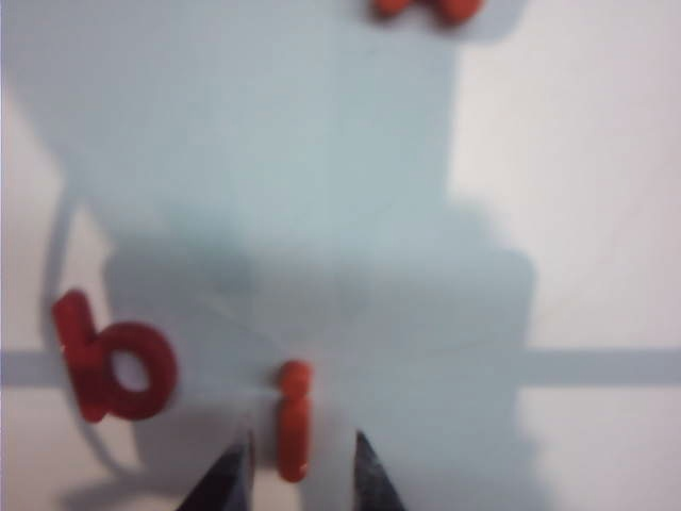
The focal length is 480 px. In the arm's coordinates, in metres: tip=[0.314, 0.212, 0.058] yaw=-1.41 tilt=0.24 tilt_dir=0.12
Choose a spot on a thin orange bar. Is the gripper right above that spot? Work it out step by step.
Thin orange bar: pixel (295, 421)
Spot straight below the gripper: (310, 378)
Gap right in the image ≈ -0.004 m
Gap up in the image ≈ -0.012 m
Image right, in the arm's axes = (cos(yaw), sin(yaw)) = (cos(-1.41), sin(-1.41)) = (0.160, -0.987)
Image up, in the arm's axes = (-sin(yaw), cos(yaw)) = (0.987, 0.160)
Move = gap right * image right + gap up * image up = -0.004 * (0.160, -0.987) + (-0.012) * (0.987, 0.160) = (-0.012, 0.002) m
New position = tip + move = (0.314, 0.212) + (-0.012, 0.002) = (0.302, 0.214) m
Length of the move = sqrt((-0.012)^2 + 0.002^2) = 0.012 m
Lined up (within 0.02 m)? 0.012 < 0.02, so yes
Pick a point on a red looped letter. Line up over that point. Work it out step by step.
Red looped letter: pixel (112, 367)
Spot straight below the gripper: (310, 378)
Gap right in the image ≈ -0.047 m
Gap up in the image ≈ 0.003 m
Image right, in the arm's axes = (cos(yaw), sin(yaw)) = (cos(-1.41), sin(-1.41)) = (0.160, -0.987)
Image up, in the arm's axes = (-sin(yaw), cos(yaw)) = (0.987, 0.160)
Move = gap right * image right + gap up * image up = -0.047 * (0.160, -0.987) + 0.003 * (0.987, 0.160) = (-0.005, 0.047) m
New position = tip + move = (0.314, 0.212) + (-0.005, 0.047) = (0.309, 0.259) m
Length of the move = sqrt((-0.005)^2 + 0.047^2) = 0.047 m
Lined up to begin with (within 0.02 m)? 0.047 >= 0.02, so no
